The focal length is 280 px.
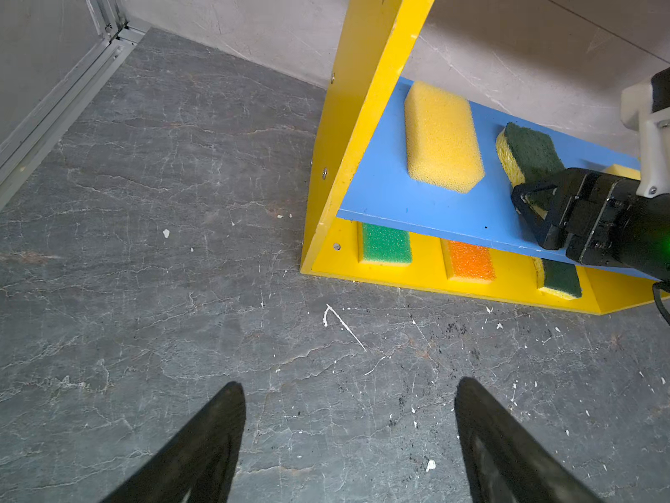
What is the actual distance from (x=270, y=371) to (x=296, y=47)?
1.583ft

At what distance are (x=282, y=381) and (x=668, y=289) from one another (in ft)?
1.10

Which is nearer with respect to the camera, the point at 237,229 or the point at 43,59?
the point at 237,229

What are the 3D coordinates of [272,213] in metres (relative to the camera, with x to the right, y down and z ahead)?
(-0.082, -0.049, 0.380)

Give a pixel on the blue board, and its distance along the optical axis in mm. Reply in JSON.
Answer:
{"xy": [385, 192], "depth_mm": 253}

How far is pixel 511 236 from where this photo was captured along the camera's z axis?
0.27m

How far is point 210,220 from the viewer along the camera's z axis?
0.36 metres

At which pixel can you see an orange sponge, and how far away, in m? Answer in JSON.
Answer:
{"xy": [470, 261], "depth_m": 0.390}

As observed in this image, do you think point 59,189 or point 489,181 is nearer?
point 489,181

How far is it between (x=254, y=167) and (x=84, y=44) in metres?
0.34

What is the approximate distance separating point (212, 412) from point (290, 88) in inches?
20.04

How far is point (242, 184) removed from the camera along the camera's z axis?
386mm

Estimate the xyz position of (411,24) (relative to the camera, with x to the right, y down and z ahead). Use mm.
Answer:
(32, -87, 110)

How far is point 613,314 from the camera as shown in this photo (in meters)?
0.47

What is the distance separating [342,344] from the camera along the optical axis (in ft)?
1.10

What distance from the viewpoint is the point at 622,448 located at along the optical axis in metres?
0.37

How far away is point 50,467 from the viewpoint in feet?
0.80

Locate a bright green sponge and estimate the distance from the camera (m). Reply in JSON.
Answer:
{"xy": [385, 243], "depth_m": 0.365}

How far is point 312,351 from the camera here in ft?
1.06

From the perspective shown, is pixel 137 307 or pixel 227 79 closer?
pixel 137 307
